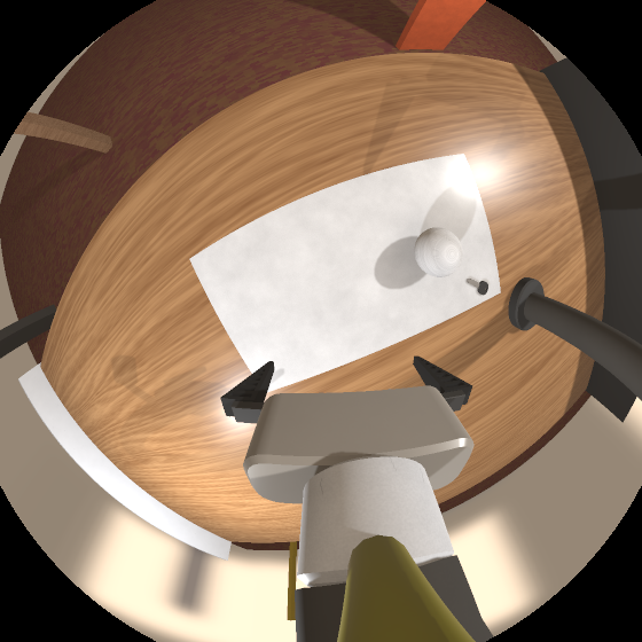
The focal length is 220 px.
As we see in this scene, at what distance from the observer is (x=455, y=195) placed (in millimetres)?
221

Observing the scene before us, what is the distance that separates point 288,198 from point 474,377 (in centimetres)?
39.2

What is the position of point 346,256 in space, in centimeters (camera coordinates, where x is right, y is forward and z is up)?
(2.9, 24.8, 7.4)

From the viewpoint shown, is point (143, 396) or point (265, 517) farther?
point (265, 517)

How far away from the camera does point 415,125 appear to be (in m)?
0.19

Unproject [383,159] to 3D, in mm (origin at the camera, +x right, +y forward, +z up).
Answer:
(73, 209, 189)

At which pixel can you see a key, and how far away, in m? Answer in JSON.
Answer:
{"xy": [479, 286], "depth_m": 0.259}

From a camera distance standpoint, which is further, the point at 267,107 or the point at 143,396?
the point at 143,396

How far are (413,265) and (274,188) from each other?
187 millimetres

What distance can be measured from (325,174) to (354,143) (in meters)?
0.06

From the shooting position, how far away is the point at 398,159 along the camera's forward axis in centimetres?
20.8

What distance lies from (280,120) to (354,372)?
1.114 feet

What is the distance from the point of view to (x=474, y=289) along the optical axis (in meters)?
0.26

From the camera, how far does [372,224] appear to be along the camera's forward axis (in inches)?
9.27

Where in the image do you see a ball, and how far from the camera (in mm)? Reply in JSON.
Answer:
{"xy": [438, 252], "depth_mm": 196}

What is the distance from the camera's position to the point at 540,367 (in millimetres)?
325

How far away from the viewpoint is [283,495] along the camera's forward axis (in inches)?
2.88

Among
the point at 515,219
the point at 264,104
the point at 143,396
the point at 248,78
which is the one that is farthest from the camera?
the point at 248,78

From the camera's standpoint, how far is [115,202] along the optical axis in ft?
2.98
